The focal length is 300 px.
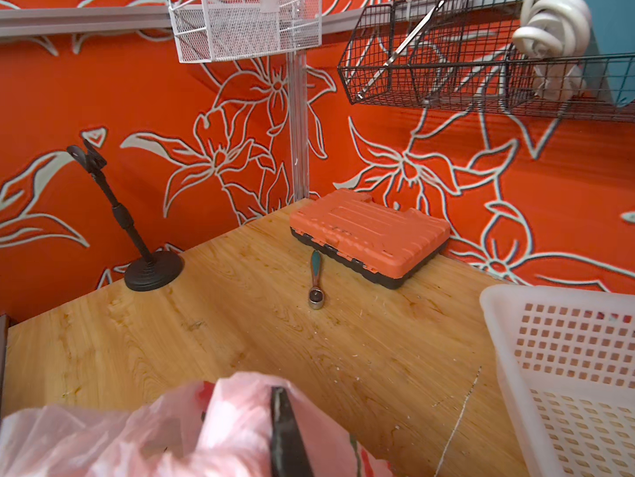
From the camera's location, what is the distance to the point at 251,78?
68.6 cm

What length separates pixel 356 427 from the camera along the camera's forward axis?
0.34 m

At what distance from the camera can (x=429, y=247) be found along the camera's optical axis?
0.57 metres

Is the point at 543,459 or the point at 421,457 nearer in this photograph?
the point at 543,459

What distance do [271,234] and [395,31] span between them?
1.442ft

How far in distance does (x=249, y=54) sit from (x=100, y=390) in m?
0.55

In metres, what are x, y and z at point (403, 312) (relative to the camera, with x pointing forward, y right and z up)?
(0.493, 0.129, -0.108)

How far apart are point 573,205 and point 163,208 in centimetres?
72.8

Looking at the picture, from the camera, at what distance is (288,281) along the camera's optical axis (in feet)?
1.81

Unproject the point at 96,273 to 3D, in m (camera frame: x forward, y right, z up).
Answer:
(0.561, -0.471, -0.071)

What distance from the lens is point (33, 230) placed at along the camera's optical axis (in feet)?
1.51

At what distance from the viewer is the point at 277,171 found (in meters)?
0.83

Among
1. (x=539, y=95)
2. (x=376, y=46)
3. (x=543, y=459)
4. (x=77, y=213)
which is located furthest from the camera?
(x=376, y=46)

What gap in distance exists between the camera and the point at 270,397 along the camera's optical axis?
87 mm

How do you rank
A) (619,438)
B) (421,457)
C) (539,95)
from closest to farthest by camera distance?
(421,457), (619,438), (539,95)

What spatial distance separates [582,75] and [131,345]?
0.64 m

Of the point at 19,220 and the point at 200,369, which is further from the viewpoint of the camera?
the point at 19,220

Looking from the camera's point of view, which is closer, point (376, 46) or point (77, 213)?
point (77, 213)

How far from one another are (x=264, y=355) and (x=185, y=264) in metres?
0.29

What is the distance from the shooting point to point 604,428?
0.36m

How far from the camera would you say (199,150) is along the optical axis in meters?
0.65

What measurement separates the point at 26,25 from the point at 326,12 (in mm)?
548

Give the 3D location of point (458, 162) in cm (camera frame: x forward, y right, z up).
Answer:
(57.6, 24.4, 12.7)
